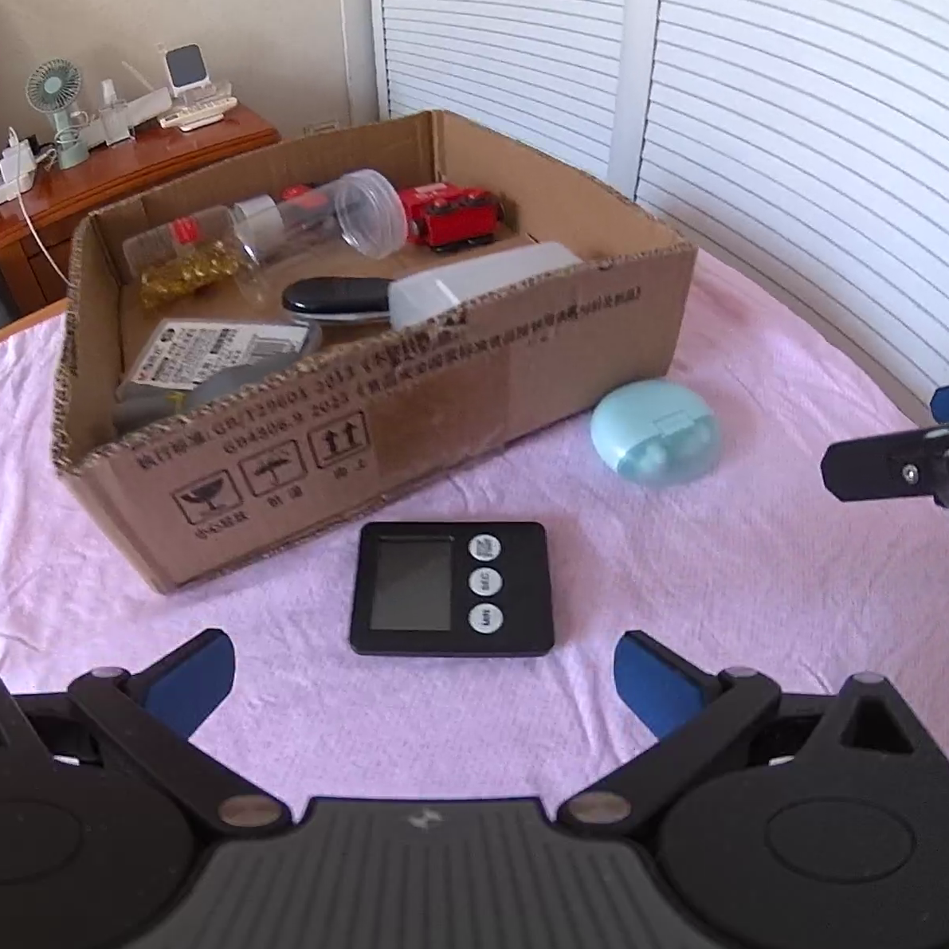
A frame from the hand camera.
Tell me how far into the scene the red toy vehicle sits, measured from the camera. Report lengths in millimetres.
308
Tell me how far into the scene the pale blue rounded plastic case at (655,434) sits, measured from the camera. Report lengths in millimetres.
227
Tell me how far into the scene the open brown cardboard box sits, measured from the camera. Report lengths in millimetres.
220
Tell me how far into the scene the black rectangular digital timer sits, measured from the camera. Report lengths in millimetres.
204
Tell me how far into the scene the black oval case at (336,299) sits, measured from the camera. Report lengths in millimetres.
259
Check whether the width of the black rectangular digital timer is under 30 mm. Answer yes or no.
no
